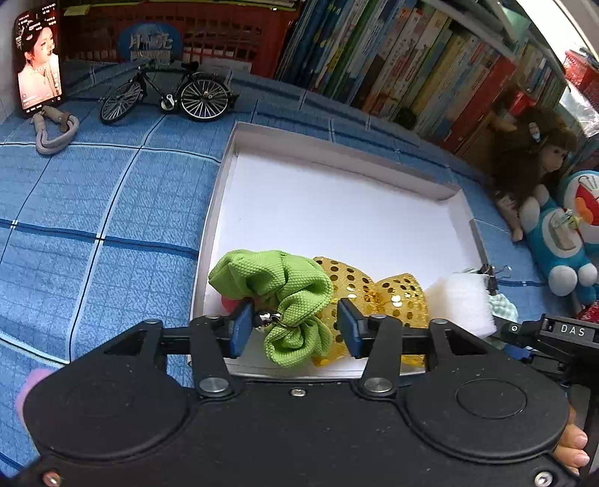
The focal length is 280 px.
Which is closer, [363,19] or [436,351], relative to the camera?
[436,351]

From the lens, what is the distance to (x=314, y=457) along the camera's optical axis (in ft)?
0.13

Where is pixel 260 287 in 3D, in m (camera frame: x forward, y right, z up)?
(0.141, -0.019, -0.026)

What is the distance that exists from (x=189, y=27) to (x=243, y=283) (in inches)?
13.31

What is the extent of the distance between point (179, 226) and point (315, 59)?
0.968 ft

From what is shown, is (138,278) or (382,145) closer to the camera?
(138,278)

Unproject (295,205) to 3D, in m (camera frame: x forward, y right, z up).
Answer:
(0.265, -0.002, 0.029)

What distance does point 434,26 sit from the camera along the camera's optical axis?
0.30 m

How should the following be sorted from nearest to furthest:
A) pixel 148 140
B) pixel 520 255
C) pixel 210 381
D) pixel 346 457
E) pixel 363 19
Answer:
pixel 346 457 < pixel 210 381 < pixel 148 140 < pixel 363 19 < pixel 520 255

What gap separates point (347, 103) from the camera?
0.42 meters

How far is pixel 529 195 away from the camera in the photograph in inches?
14.87

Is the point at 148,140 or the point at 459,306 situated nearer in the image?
the point at 459,306

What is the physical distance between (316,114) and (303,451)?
0.39 metres

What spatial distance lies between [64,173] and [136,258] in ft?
0.44

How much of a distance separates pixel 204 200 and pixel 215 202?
0.103 ft

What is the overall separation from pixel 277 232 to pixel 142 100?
0.22 metres

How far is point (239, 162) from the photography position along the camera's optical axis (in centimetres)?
27.1

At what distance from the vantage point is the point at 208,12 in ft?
0.82

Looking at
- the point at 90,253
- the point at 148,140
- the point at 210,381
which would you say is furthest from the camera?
the point at 148,140

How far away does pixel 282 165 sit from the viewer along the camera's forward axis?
286 millimetres

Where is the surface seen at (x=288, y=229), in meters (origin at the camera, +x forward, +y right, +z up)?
(0.248, -0.009, 0.006)

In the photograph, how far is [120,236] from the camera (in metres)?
0.19

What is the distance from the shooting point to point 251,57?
0.31m
